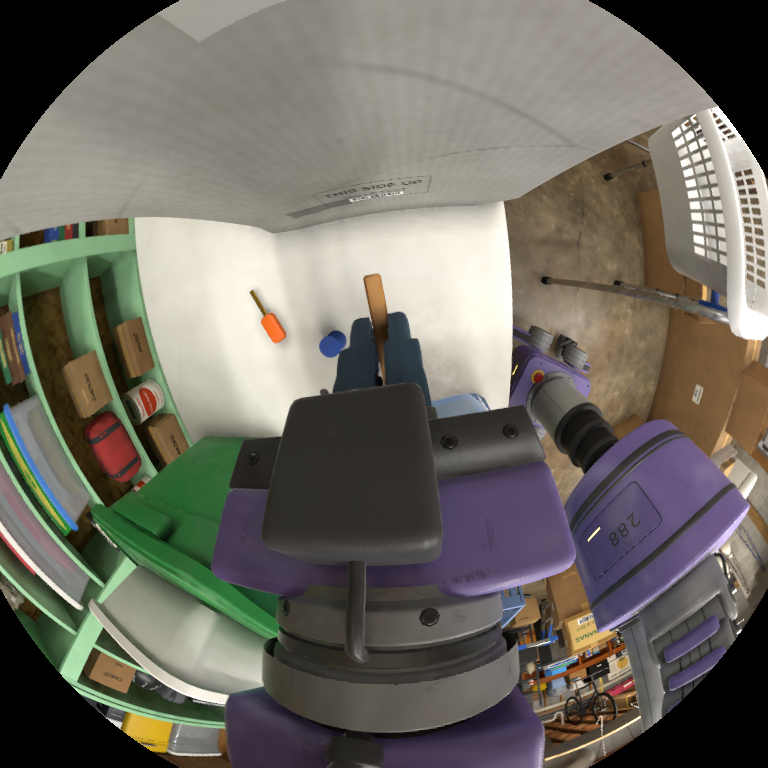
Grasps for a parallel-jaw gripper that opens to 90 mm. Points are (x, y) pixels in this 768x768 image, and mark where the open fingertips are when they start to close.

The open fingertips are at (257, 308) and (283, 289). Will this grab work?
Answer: No

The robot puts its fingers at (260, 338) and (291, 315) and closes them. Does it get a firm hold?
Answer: Yes

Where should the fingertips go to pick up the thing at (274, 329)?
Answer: [[258, 321], [277, 306]]

